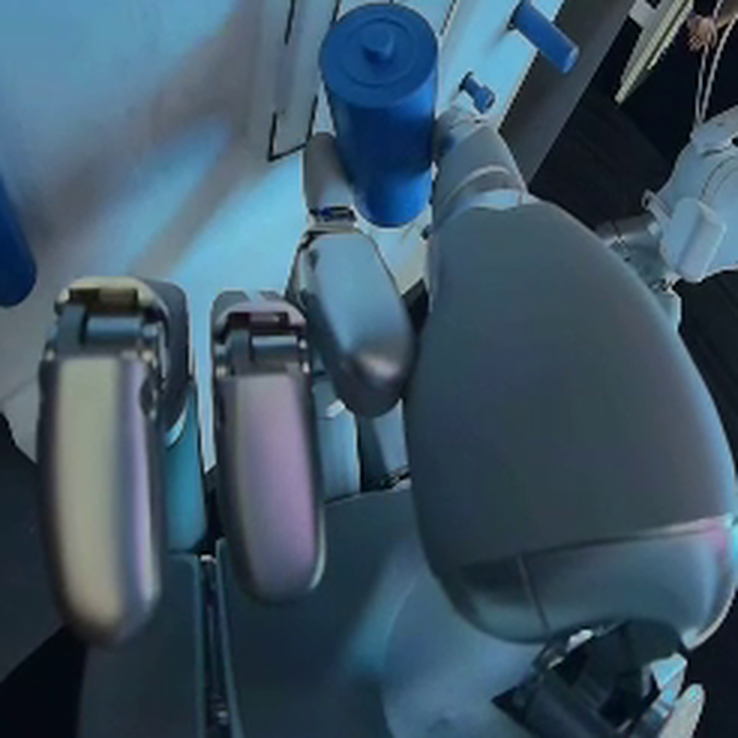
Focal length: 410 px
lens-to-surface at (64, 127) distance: 77 mm.
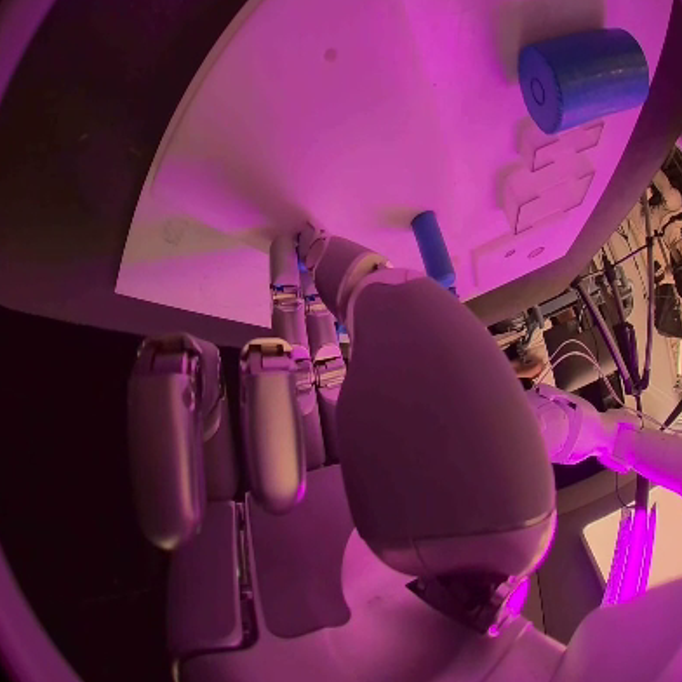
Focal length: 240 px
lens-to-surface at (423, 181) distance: 116 mm.
